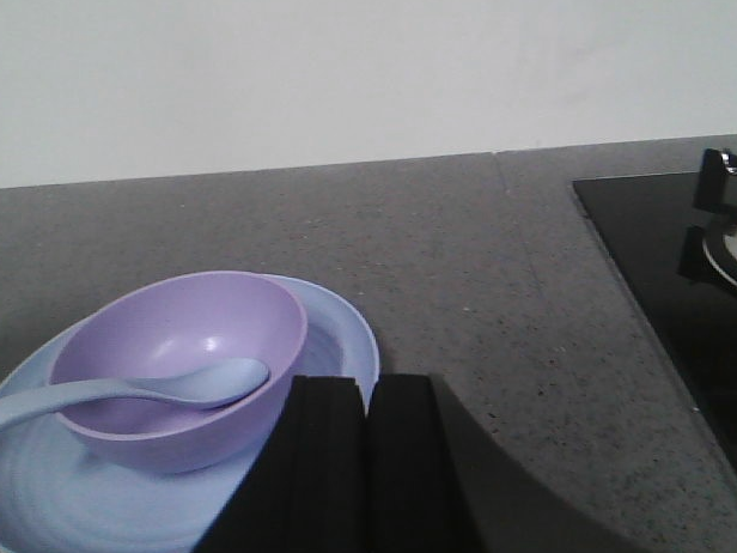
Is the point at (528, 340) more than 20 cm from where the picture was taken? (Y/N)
Y.

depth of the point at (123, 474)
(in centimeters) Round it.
31 cm.

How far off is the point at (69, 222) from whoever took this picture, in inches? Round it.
24 in.

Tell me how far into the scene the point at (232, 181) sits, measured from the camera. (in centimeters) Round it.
64 cm.

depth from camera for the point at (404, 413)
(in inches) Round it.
4 in.

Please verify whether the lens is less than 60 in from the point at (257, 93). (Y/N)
Y.

